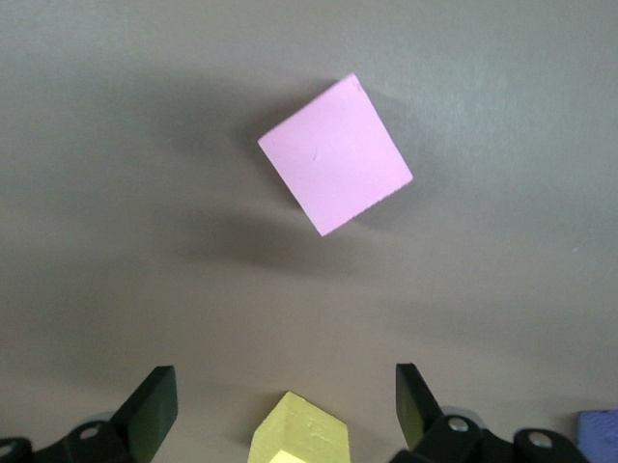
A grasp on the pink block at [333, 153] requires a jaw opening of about 5.8 cm.
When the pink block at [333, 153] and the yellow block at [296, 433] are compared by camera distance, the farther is the yellow block.
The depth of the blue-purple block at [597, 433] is 29.0 cm.
